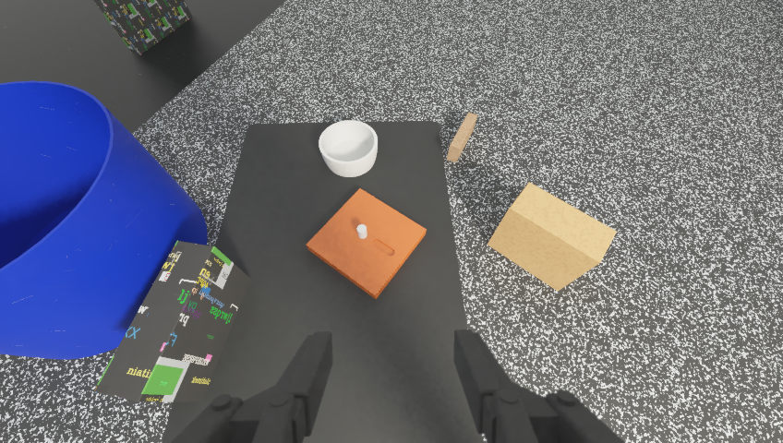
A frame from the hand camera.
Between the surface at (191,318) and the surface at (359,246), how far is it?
around 19.0 cm

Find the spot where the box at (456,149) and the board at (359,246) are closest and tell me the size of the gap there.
around 12.9 cm

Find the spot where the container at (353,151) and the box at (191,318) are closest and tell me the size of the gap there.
around 18.4 cm

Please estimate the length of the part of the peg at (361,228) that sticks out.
around 1.7 cm

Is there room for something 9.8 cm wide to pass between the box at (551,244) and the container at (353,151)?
yes

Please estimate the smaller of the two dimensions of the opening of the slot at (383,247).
around 1.0 cm

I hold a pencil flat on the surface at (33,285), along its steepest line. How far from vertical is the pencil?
around 0°

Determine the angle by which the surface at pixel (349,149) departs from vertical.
around 90°

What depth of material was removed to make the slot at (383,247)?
around 0.4 cm

